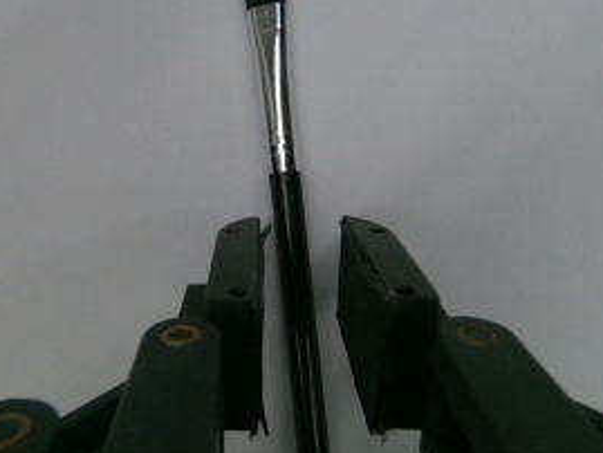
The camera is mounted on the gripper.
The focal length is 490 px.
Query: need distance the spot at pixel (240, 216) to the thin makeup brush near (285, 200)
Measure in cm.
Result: Looks like 1.2 centimetres.
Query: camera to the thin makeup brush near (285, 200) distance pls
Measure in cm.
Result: Around 11.4 centimetres.
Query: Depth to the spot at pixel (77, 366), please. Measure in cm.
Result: I'd say 11.3 centimetres.
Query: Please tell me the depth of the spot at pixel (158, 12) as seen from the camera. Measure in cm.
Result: Roughly 11.7 centimetres.
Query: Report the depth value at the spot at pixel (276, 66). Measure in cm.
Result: I'd say 11.6 centimetres.
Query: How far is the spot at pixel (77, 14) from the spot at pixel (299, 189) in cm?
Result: Approximately 7.1 centimetres.
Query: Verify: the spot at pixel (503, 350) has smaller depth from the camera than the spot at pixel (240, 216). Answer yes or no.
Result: Yes
